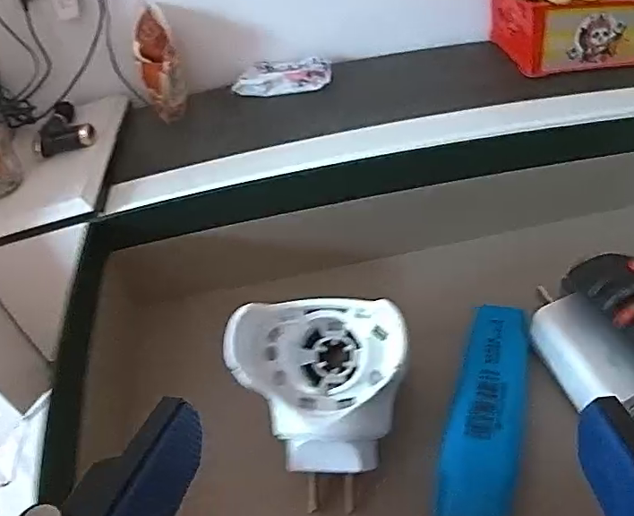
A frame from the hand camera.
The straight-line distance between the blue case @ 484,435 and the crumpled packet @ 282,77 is 995 millimeters.
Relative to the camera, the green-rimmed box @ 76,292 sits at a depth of 199 millimeters.
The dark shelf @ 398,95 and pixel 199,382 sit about 865 millimeters from each other.
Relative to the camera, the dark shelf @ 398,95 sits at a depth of 987 millimeters.
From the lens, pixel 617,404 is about 96 millimeters away.
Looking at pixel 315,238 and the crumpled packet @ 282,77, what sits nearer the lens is pixel 315,238.
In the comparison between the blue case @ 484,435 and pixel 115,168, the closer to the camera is the blue case @ 484,435.
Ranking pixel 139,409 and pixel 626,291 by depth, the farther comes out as pixel 139,409.
